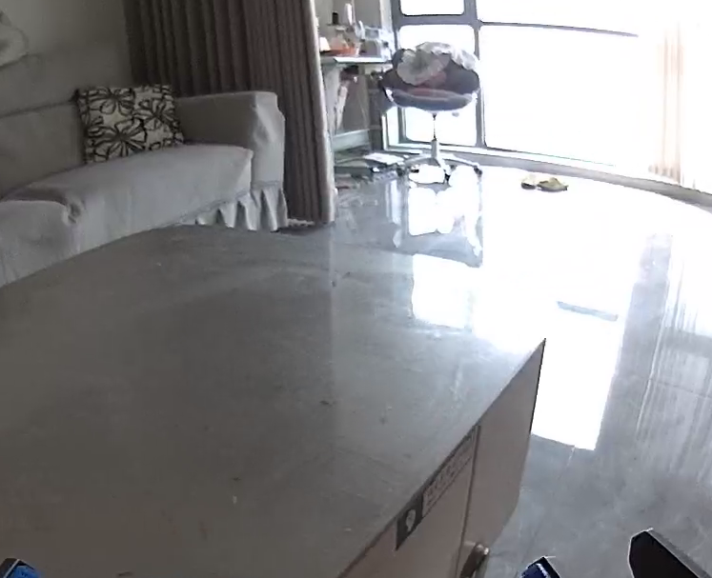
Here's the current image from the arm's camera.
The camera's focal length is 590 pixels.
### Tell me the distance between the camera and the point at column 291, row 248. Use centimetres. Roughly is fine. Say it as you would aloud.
eighty-two centimetres

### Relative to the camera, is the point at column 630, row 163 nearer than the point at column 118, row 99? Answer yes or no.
no

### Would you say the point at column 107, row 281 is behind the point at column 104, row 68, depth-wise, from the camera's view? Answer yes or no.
no

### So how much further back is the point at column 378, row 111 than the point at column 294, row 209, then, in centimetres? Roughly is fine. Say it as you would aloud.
one hundred sixty-two centimetres

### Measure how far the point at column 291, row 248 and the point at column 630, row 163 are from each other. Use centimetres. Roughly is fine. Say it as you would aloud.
three hundred fifty-four centimetres

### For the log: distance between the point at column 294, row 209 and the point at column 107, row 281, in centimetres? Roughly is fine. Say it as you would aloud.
one hundred eighty-one centimetres

